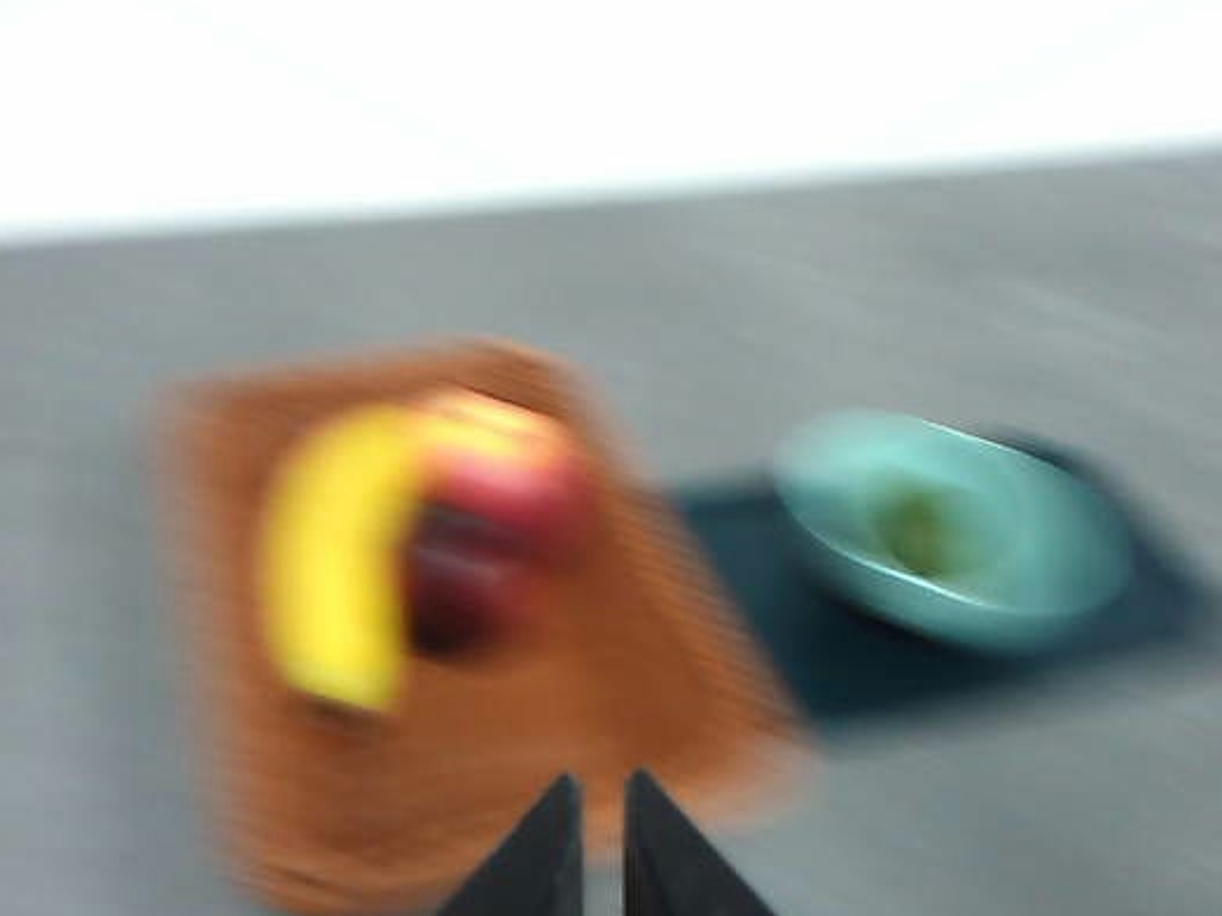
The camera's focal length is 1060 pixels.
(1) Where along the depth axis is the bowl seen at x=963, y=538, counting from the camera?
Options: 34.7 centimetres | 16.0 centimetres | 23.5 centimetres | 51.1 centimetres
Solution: 51.1 centimetres
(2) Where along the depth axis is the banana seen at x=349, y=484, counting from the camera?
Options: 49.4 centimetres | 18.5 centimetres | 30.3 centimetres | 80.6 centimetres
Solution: 49.4 centimetres
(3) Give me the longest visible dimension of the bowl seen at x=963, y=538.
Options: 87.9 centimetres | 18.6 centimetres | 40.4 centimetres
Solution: 18.6 centimetres
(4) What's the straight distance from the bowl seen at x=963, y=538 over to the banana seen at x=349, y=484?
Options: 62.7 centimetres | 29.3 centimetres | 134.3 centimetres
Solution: 29.3 centimetres
